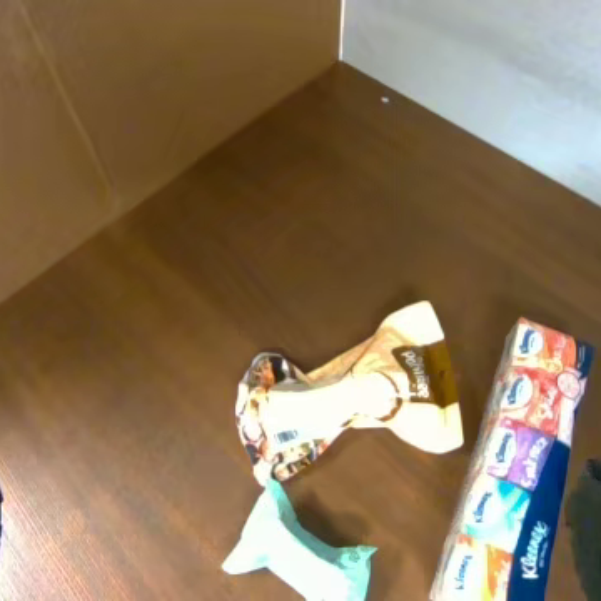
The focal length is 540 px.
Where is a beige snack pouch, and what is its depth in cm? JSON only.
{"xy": [383, 386], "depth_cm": 51.8}
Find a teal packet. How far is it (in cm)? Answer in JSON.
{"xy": [324, 570], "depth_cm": 43.1}
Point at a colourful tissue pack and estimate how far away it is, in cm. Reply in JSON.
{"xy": [501, 535], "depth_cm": 43.2}
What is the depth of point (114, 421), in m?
0.549
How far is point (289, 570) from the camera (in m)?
0.441
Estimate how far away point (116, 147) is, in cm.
62.0
